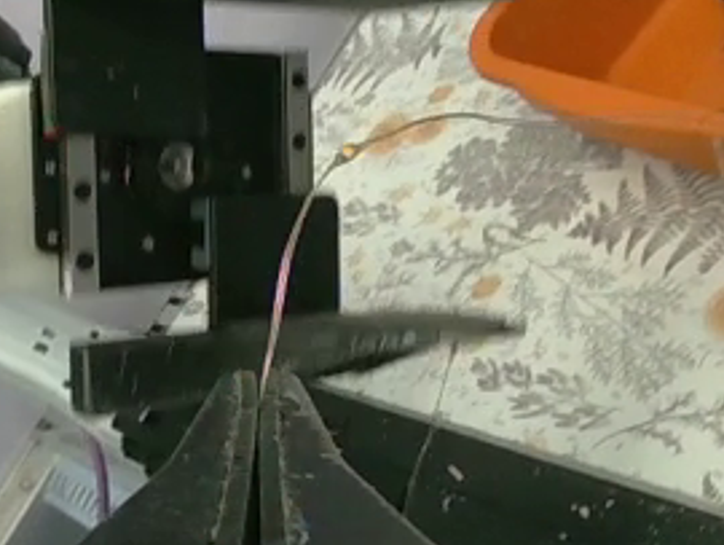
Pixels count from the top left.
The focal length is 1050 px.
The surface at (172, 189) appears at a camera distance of 12.6 inches.
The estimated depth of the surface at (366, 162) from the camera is 34.9 inches.
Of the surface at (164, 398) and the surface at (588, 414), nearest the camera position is the surface at (164, 398).
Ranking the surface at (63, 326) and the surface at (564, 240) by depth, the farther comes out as the surface at (564, 240).
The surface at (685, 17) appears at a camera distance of 30.2 inches.
